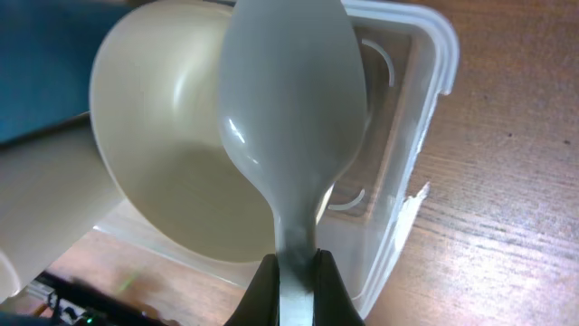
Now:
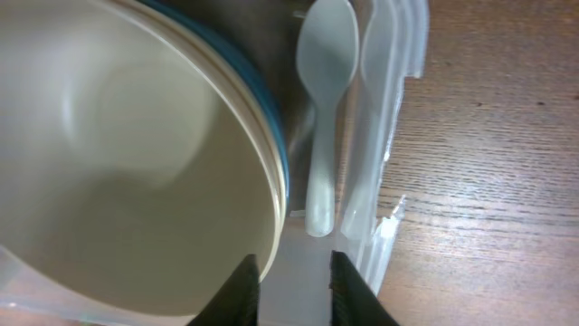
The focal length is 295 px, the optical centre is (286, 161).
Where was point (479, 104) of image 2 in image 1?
[510, 135]
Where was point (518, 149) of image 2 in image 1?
[543, 181]
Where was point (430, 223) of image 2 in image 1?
[452, 236]
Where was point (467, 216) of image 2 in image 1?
[488, 236]
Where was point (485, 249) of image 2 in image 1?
[502, 271]
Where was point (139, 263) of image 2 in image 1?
[204, 218]
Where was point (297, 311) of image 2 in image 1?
hidden
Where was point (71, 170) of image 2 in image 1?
[167, 137]
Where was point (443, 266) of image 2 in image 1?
[460, 281]
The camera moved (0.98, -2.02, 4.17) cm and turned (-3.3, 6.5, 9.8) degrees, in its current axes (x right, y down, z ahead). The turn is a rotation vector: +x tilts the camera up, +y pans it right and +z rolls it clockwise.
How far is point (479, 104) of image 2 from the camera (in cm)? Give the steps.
In image 1: (510, 135)
Lens distortion: small
Without the rotation = (510, 135) rotated by (3.3, -6.5, -9.8) degrees = (455, 88)
Disparity in x = 455 − 479 = -24 px
Pixels from centre = 455 − 286 = 169 px
Depth = (focal length × move right − pixels from centre × move ahead) / disparity = (295 × 0.98 − 169 × 4.17) / (-24) = (289.1 − 704.73) / (-24) = -415.63 / (-24) = 17.3 cm
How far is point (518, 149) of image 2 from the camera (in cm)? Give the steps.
In image 1: (543, 181)
Lens distortion: small
Without the rotation = (543, 181) rotated by (3.3, -6.5, -9.8) degrees = (488, 125)
Disparity in x = 488 − 518 = -30 px
Pixels from centre = 488 − 286 = 202 px
Depth = (focal length × move right − pixels from centre × move ahead) / disparity = (295 × 0.98 − 202 × 4.17) / (-30) = (289.1 − 842.34) / (-30) = -553.24 / (-30) = 18.4 cm
